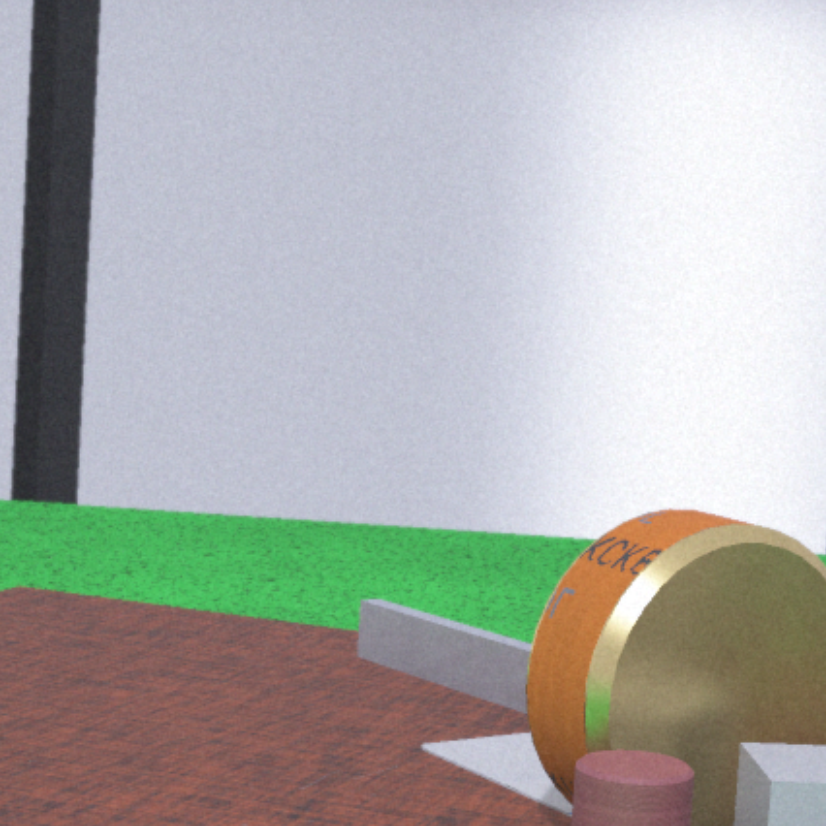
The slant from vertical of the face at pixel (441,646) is 0 deg.
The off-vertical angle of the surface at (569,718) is 8 deg.
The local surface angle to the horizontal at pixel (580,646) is 73 deg.
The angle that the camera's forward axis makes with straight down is 85 deg.
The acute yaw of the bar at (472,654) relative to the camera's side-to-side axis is 53 deg.
